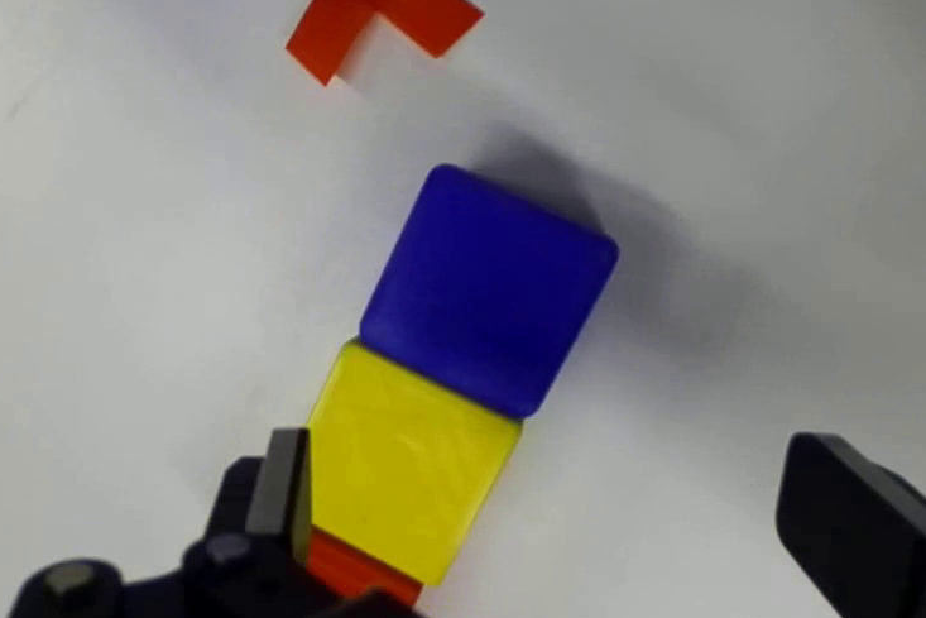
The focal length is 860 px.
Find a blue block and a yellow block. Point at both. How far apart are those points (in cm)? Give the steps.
Blue block: at (495, 274), depth ≈ 20.7 cm
Yellow block: at (412, 445), depth ≈ 21.8 cm
Difference in the image plane ≈ 4.6 cm
Depth difference = 21.8 - 20.7 = 1.1 cm
Total distance = sqrt(difference in the image plane^2 + depth difference^2) = sqrt(4.6^2 + 1.1^2) = 4.7 cm
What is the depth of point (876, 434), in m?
0.24
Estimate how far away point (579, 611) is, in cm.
26.7
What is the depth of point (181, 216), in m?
0.27
